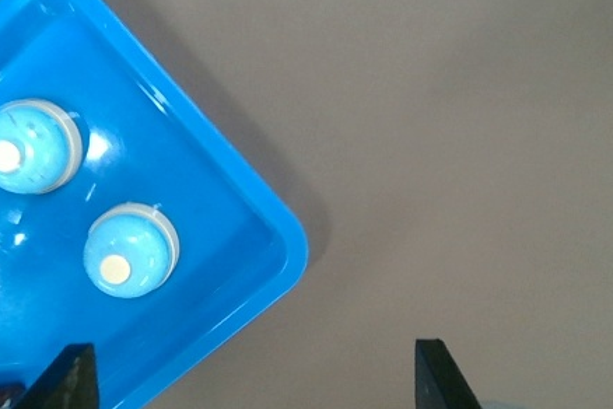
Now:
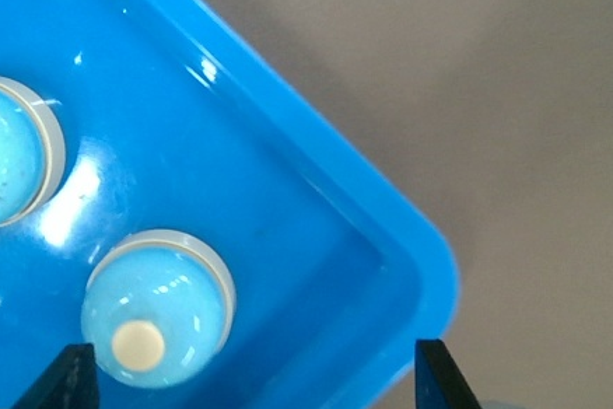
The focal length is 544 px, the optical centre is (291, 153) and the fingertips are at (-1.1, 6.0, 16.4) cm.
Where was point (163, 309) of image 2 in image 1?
[132, 251]
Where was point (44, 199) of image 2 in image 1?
[67, 178]
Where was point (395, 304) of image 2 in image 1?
[274, 262]
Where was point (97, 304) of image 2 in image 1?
[93, 245]
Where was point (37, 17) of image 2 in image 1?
[70, 67]
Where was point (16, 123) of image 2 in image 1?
[54, 133]
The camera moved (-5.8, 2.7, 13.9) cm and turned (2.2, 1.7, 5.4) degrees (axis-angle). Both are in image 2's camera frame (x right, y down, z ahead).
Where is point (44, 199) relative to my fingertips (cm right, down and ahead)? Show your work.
In image 1: (67, 178)
Lens distortion: small
Without the rotation = (67, 178) rotated by (-2.2, -1.7, -5.4) degrees = (52, 222)
Disparity in y = 222 − 199 = 23 px
Pixels from centre = 222 − 153 = 69 px
Depth = (focal length × move down − pixels from centre × move ahead) ÷ disparity = (544 × 2.7 − 69 × 13.9) ÷ 23 = (1468.8 − 959.1) ÷ 23 = 509.7 ÷ 23 = 22.2 cm
Right of the camera = (x − centre x) × depth ÷ focal length = (44 − 291) × 22.2 ÷ 544 = -10.1 cm
Down from the camera = (y − centre y) × depth ÷ focal length = (199 − 153) × 22.2 ÷ 544 = 1.9 cm
From the fingertips = (right, down, depth) − fingertips = (-10.1, 1.9, 22.2) − (-1.1, 6.0, 16.4) = (-9.0, -4.1, 5.8) cm
Would the fingertips close on that exact spot? no
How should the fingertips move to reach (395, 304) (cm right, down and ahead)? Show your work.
In image 1: (274, 262)
Lens distortion: small
Without the rotation = (274, 262) rotated by (-2.2, -1.7, -5.4) degrees = (269, 286)
Disparity in x = 269 − 395 = -126 px
Pixels from centre = 269 − 291 = -22 px
Depth = (focal length × move right − pixels from centre × move ahead) ÷ disparity = (544 × (-5.8) − (-22) × 13.9) ÷ (-126) = (-3155.2 − (-305.8)) ÷ (-126) = -2849.4 ÷ (-126) = 22.6 cm
Right of the camera = (x − centre x) × depth ÷ focal length = (395 − 291) × 22.6 ÷ 544 = 4.3 cm
Down from the camera = (y − centre y) × depth ÷ focal length = (304 − 153) × 22.6 ÷ 544 = 6.3 cm
From the fingertips = (right, down, depth) − fingertips = (4.3, 6.3, 22.6) − (-1.1, 6.0, 16.4) = (5.4, 0.3, 6.2) cm
Would the fingertips close on that exact spot? no
